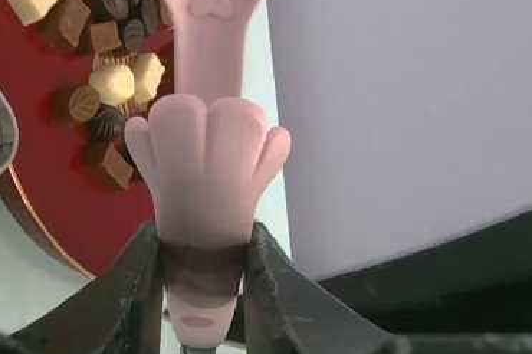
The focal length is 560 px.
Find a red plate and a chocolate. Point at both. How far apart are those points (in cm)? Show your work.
Red plate: at (82, 223), depth ≈ 36.9 cm
Chocolate: at (63, 25), depth ≈ 34.3 cm
Gap across the image ≈ 12.4 cm
Depth gap = 36.9 - 34.3 = 2.6 cm
Total distance = sqrt(gap across the image^2 + depth gap^2) = sqrt(12.4^2 + 2.6^2) = 12.7 cm
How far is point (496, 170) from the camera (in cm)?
69.2
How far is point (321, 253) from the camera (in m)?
0.79
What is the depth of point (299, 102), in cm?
79.1
